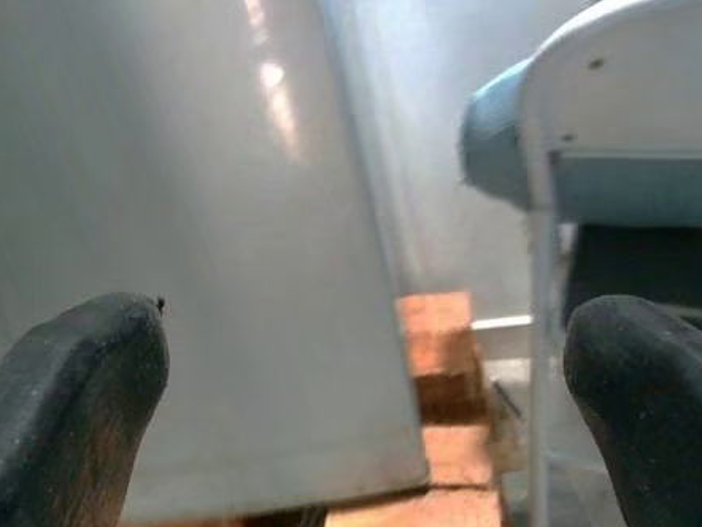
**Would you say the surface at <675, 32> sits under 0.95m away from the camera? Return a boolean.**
true

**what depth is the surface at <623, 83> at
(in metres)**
0.492m

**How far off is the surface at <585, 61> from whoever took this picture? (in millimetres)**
486mm

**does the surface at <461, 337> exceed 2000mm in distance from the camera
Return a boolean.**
false

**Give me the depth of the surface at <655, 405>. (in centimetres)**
7.7cm

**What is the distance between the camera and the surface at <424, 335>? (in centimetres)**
103.4cm

